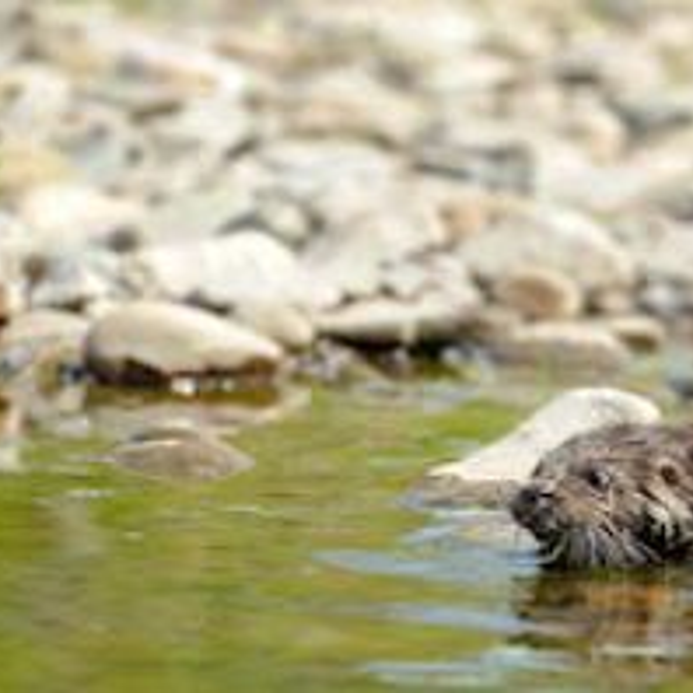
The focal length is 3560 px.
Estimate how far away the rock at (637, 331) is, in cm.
1282.8
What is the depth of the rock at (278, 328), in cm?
1187.5
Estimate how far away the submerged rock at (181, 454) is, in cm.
890.6
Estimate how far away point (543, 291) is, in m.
13.117
